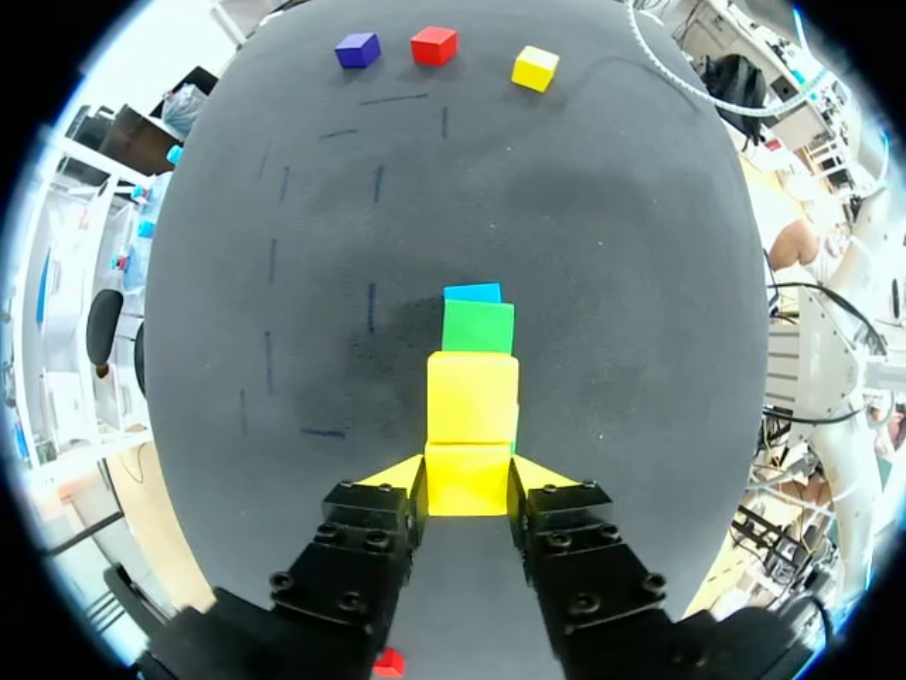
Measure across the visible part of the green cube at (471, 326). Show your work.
Physical size ≈ 3.0 cm
Opposite edges: (444, 325), (513, 328)
Apparent size = √((513 - 444)² + (328 - 325)²) = 69 px
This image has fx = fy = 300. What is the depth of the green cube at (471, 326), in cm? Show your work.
Depth = focal length · physical size / apparent size = 300 · 3.0 / 69 = 13.0 cm
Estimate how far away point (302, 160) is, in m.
0.18
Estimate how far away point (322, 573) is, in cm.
5.0
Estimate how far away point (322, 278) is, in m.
0.18
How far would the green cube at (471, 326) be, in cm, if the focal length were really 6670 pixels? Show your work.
Depth = focal length · physical size / apparent size = 6670 · 3.0 / 69 = 290.0 cm
